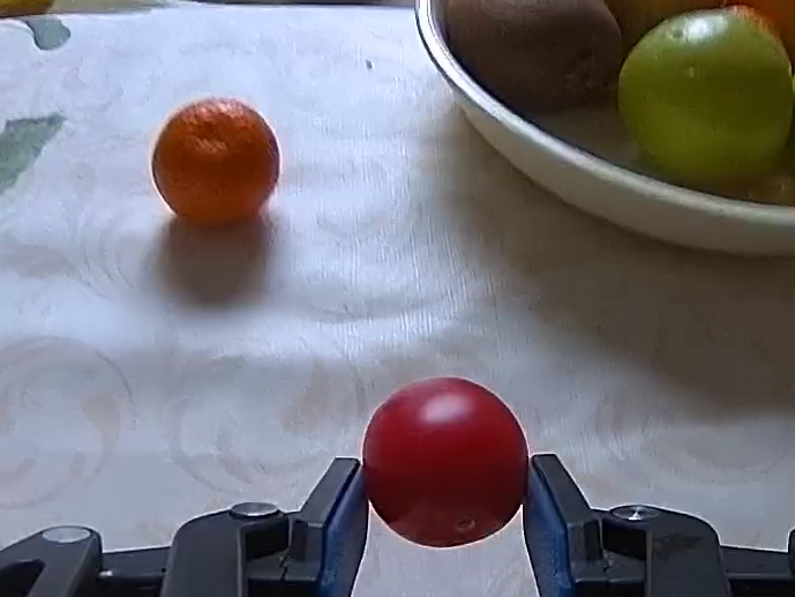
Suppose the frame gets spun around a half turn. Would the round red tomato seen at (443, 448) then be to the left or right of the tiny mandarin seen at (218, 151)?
left
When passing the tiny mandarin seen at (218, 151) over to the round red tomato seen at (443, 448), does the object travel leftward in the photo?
no
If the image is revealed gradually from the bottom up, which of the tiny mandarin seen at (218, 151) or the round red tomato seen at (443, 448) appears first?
the round red tomato
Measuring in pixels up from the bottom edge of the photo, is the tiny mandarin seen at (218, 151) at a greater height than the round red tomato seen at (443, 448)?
yes
